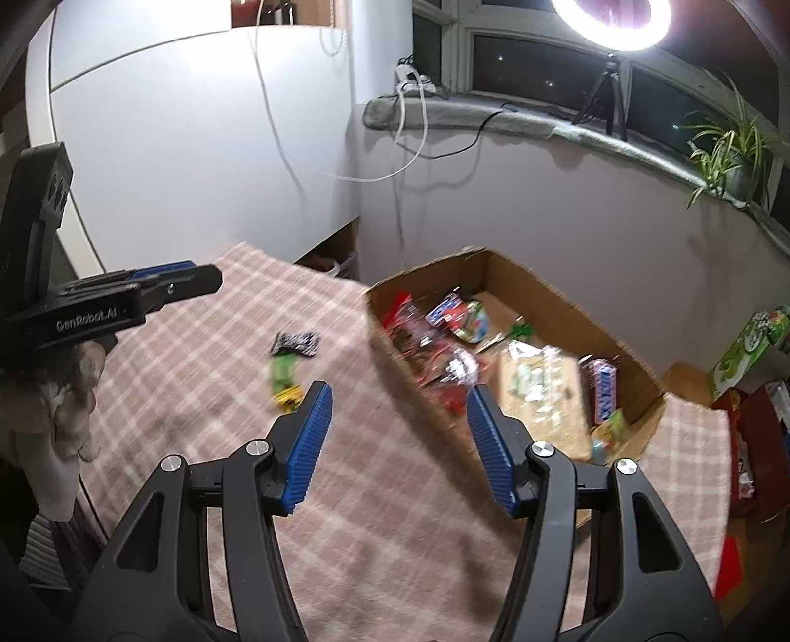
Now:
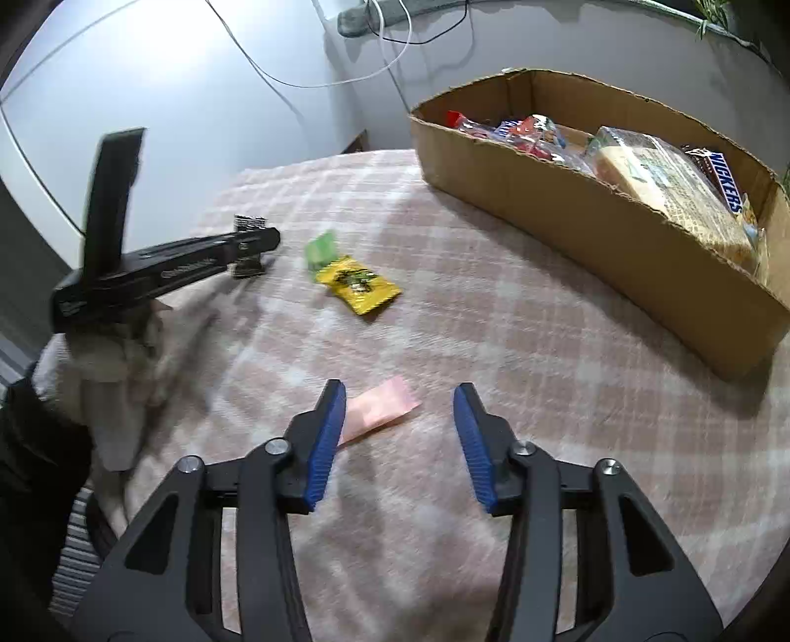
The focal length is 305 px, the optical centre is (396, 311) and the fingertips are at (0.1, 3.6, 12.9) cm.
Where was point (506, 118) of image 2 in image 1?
[452, 291]
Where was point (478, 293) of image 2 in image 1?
[370, 441]
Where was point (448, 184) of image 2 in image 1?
[379, 350]
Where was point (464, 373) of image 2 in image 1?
[345, 487]
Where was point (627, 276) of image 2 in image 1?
[469, 459]
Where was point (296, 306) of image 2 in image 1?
[256, 408]
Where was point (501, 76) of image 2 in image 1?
[459, 256]
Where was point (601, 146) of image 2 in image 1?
[503, 352]
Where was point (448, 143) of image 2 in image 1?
[379, 339]
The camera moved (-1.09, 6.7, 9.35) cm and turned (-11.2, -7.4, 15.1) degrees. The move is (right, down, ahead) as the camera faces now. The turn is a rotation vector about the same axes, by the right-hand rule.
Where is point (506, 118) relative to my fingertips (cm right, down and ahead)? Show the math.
Same point in image 1: (452, 291)
Lens distortion: too large to triangulate
Estimated depth ~ 22.6 cm
Right of the camera ~ 10.1 cm
Down from the camera ~ -17.8 cm
Offset = (right, down, depth) - fingertips = (10.1, -17.8, 22.6) - (0.1, 3.6, 12.9) = (10.0, -21.4, 9.7) cm
Between the fingers? no
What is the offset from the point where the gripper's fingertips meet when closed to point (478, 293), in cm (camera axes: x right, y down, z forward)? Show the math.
Same point in image 1: (370, 441)
Lens distortion: too large to triangulate
Estimated depth ~ 15.5 cm
Right of the camera = (x - centre x) * depth / focal length = (478 - 396) * 15.5 / 305 = 4.2 cm
Down from the camera = (y - centre y) * depth / focal length = (293 - 311) * 15.5 / 305 = -0.9 cm
Offset = (right, down, depth) - fingertips = (4.2, -0.9, 15.5) - (0.1, 3.6, 12.9) = (4.1, -4.5, 2.6) cm
Between the fingers? no
